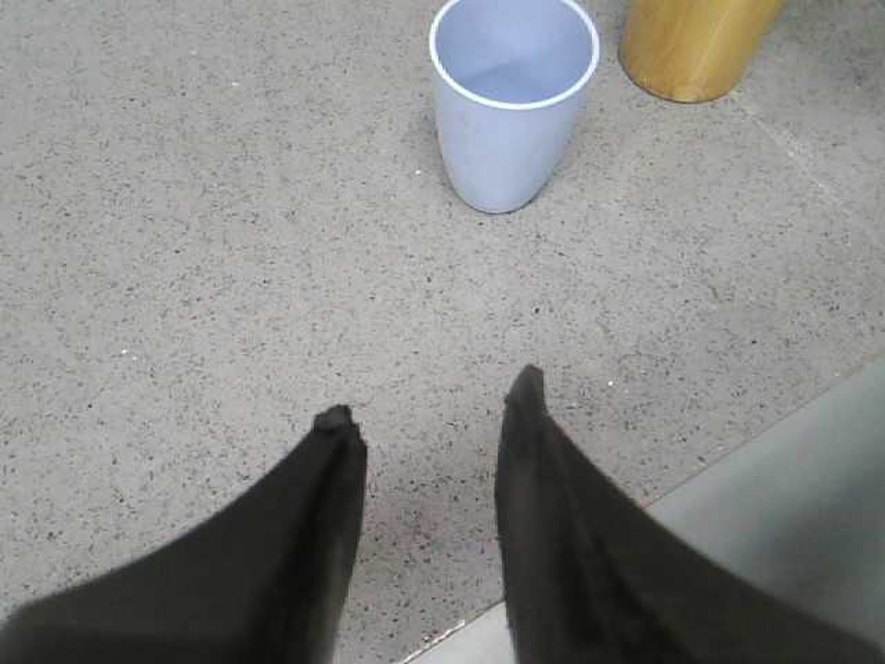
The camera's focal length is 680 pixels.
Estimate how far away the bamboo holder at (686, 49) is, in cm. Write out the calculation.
True size ~ 8.0 cm
Opposite edges: (620, 51), (755, 51)
Size in pixels = 755 - 620 = 135 px
Depth = focal length * true size / size in pixels = 680 * 8.0 / 135 = 40.3 cm
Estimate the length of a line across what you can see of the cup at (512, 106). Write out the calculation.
True size ~ 6.7 cm
Opposite edges: (436, 106), (581, 106)
Size in pixels = 581 - 436 = 145 px
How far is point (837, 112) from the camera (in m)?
0.433
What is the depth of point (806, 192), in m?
0.405
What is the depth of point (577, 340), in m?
0.362
